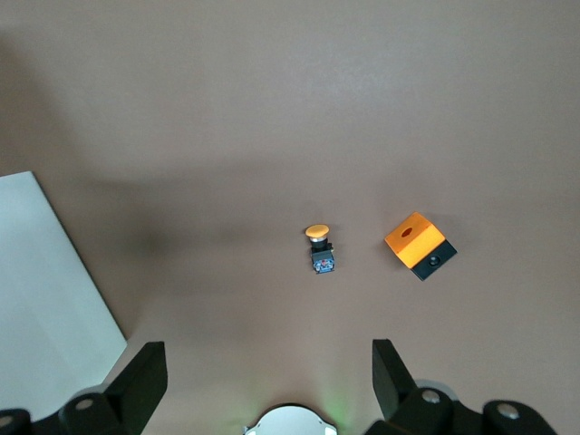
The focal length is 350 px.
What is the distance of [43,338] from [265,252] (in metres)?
0.344

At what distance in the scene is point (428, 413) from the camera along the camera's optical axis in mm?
96

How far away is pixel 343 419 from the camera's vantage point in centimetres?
72.1

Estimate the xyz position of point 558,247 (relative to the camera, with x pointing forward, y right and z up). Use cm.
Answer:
(61.3, 47.0, -5.1)

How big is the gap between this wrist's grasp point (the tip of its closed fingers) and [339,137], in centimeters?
44.2

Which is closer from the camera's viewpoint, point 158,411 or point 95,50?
point 95,50

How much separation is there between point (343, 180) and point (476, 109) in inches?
9.19

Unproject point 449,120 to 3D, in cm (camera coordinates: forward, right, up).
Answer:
(54.8, 24.8, 15.4)

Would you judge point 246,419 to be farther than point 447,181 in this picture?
Yes

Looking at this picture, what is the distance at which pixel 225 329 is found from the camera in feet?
2.151

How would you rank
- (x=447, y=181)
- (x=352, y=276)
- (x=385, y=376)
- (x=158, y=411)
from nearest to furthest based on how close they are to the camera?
(x=385, y=376) → (x=447, y=181) → (x=352, y=276) → (x=158, y=411)

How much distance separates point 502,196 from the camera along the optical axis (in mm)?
585

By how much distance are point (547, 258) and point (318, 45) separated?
54.0 centimetres

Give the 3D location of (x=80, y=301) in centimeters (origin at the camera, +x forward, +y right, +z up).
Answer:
(57.3, -34.9, -13.6)

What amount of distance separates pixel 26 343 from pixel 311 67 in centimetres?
54.7

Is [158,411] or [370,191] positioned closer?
[370,191]

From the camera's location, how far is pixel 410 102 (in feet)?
1.772

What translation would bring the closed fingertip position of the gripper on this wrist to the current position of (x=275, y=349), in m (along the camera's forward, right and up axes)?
(0.506, -0.022, -0.190)

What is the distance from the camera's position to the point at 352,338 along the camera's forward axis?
66.4 centimetres

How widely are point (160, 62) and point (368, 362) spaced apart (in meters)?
0.641

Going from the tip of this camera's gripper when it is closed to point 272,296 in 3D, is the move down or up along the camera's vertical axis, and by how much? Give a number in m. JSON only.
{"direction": "down", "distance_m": 0.081}

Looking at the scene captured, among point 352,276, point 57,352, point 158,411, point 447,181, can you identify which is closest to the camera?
point 57,352

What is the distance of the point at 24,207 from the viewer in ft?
1.718

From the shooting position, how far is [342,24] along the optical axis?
508 mm

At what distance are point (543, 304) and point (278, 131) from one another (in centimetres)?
58.0

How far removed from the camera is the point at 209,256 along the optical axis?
0.613 m

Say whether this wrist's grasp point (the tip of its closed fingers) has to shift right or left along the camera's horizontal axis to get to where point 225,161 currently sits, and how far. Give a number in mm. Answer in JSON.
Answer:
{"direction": "left", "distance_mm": 97}
